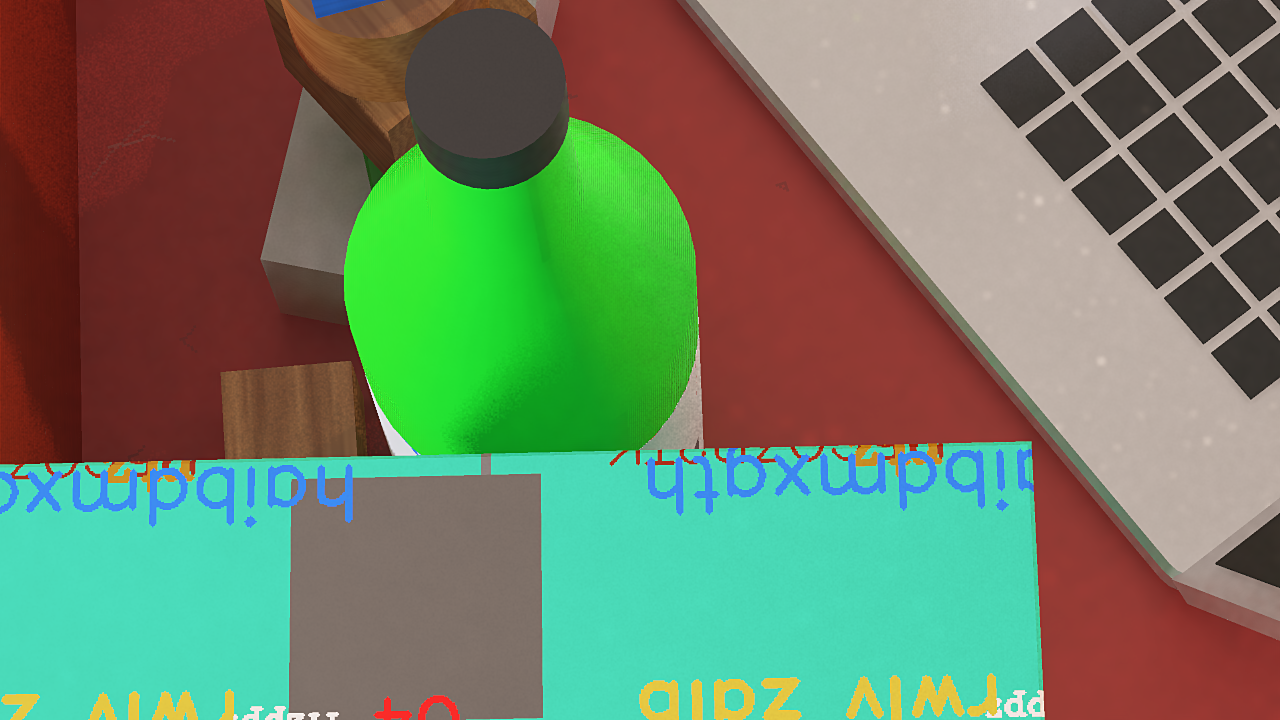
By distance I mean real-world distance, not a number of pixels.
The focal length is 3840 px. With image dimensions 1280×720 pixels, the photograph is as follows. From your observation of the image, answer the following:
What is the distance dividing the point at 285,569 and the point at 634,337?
5.63 inches

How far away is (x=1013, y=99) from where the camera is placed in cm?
101.9

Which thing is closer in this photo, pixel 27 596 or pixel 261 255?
pixel 27 596

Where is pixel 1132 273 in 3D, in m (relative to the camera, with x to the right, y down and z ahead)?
(0.129, -0.023, 1.005)

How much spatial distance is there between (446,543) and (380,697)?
3.0 centimetres

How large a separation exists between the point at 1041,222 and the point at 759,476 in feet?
1.114

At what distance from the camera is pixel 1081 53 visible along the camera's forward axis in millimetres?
1022

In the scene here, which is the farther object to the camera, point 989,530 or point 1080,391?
point 1080,391

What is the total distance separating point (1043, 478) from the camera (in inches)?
39.42

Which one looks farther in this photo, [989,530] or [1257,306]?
[1257,306]

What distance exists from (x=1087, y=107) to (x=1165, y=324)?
63 millimetres

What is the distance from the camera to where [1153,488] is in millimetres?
987

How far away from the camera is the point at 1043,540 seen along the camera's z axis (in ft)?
3.269

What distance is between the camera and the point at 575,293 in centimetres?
78.3

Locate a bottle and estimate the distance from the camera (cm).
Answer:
(520, 266), 77.0 cm

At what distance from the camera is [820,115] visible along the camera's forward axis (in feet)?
3.346

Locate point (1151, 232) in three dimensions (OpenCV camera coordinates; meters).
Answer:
(0.134, -0.033, 1.007)

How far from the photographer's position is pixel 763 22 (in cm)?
102.8
